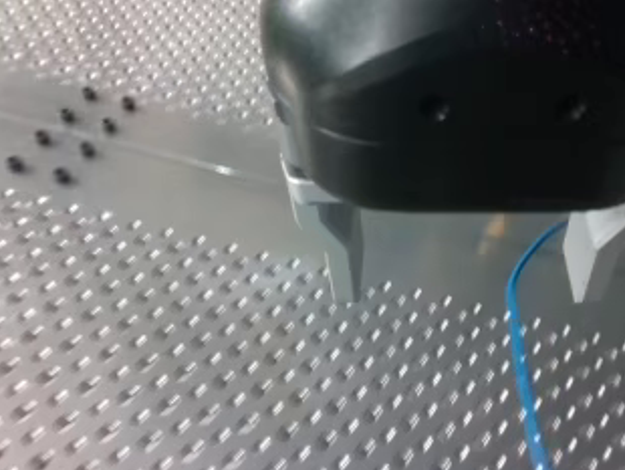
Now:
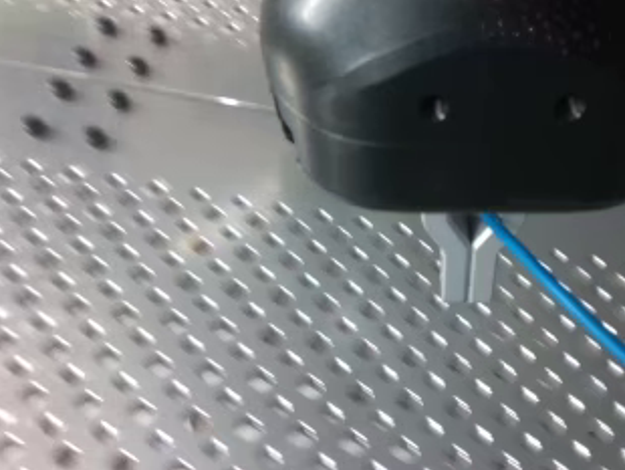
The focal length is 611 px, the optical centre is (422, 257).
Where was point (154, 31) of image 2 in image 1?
[126, 100]
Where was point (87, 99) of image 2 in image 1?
[62, 147]
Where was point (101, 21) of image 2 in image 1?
[86, 89]
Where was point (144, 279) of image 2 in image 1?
[82, 284]
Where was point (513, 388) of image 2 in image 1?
[361, 388]
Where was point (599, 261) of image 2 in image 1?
[455, 300]
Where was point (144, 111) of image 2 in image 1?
[106, 160]
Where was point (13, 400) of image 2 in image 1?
out of view
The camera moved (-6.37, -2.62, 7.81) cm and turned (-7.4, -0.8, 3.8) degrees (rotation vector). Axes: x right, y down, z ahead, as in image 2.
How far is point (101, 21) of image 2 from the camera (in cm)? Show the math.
In image 1: (86, 89)
Lens distortion: small
With the camera's turn undone = (86, 89) rotated by (7.4, 0.8, -3.8) degrees = (70, 26)
Shift in x = 70 - 101 = -31 px
Pixels from centre = 70 - 422 = -352 px
Depth = (focal length * move right - pixels from centre * move ahead) / shift = (611 * (-6.37) - (-352) * 7.81) / (-31) = (-3892.07 - (-2749.12)) / (-31) = -1142.95 / (-31) = 36.9 cm
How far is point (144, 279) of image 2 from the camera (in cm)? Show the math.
In image 1: (82, 284)
Lens distortion: small
With the camera's turn undone = (82, 284) rotated by (7.4, 0.8, -3.8) degrees = (93, 227)
Shift in y = 227 - 279 = -52 px
Pixels from centre = 227 - 257 = -30 px
Depth = (focal length * move down - pixels from centre * move ahead) / shift = (611 * (-2.62) - (-30) * 7.81) / (-52) = (-1600.82 - (-234.3)) / (-52) = -1366.52 / (-52) = 26.3 cm
